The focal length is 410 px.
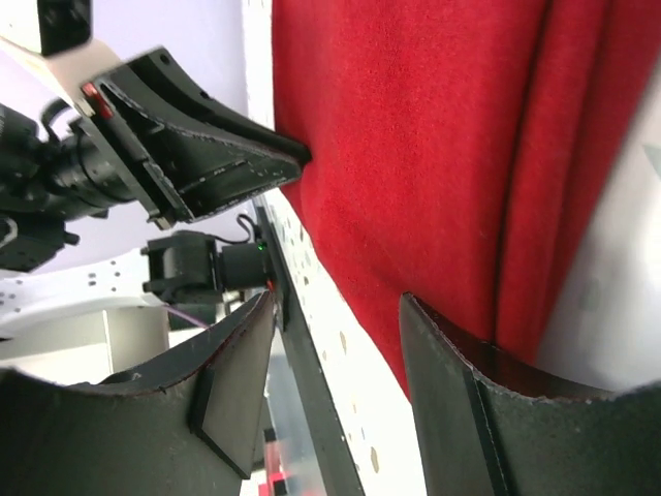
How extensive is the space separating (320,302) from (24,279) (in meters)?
0.37

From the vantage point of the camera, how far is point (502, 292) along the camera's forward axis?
9.5 cm

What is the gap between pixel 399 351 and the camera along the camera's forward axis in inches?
6.12

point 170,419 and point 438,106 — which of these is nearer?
point 170,419

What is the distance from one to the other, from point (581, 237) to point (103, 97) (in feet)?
0.80

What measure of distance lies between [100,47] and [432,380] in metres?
0.27

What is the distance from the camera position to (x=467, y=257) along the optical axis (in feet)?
0.33

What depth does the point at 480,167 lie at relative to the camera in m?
0.09

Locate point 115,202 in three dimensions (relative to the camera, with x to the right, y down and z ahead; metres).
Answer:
(-0.159, -0.037, 0.287)

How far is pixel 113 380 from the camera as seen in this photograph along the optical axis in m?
0.07

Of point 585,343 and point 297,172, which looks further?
point 297,172

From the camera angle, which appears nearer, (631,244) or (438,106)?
(631,244)

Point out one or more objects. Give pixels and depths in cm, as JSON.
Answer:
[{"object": "red cloth", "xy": [413, 134], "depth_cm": 11.9}]

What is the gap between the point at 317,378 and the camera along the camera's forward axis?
385mm

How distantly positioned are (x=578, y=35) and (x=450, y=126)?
3.4cm

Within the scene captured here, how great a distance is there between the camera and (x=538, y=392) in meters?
0.07

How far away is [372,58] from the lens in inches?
5.30

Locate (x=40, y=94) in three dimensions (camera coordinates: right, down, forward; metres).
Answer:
(-0.444, -0.238, 0.598)
